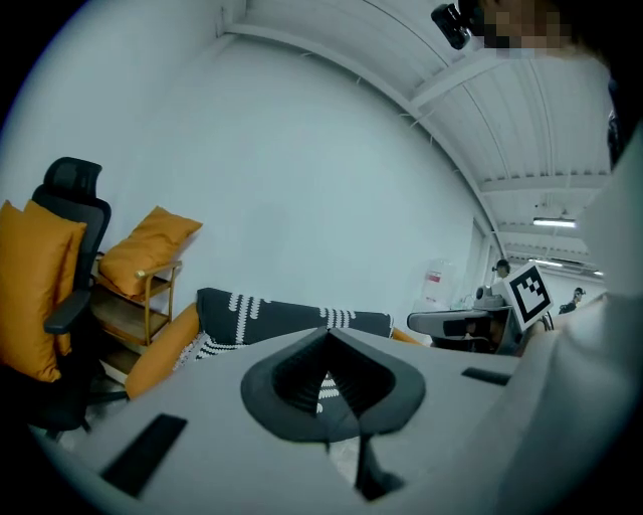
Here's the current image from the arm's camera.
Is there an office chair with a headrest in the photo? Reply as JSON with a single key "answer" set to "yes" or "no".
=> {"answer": "yes"}
whats closer to the camera the surface at 307,224 or the blanket @ 251,314
Tell me briefly.
=> the blanket @ 251,314
I need the actual distance from the surface at 308,255 to the surface at 200,322, not the on-screen one. Report lengths in centimeters. Tell me briefly.
=> Just about 74.4cm.
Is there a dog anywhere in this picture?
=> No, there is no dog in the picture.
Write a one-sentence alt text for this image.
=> A fisheye view of a white-walled room with a black office chair, orange cushions and a dark patterned throw on a sofa.
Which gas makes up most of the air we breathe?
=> Nitrogen
